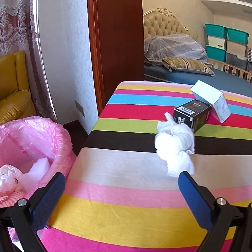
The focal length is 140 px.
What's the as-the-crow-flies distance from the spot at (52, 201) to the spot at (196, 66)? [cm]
156.1 centimetres
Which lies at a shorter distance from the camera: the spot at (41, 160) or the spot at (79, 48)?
the spot at (41, 160)
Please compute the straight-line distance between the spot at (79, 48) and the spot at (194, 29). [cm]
303.8 centimetres
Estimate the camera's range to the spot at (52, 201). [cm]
7.7 centimetres
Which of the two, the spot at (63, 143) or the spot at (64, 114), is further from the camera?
the spot at (64, 114)
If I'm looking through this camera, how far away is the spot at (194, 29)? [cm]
232.2 centimetres
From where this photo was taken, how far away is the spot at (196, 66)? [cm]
122.7 centimetres
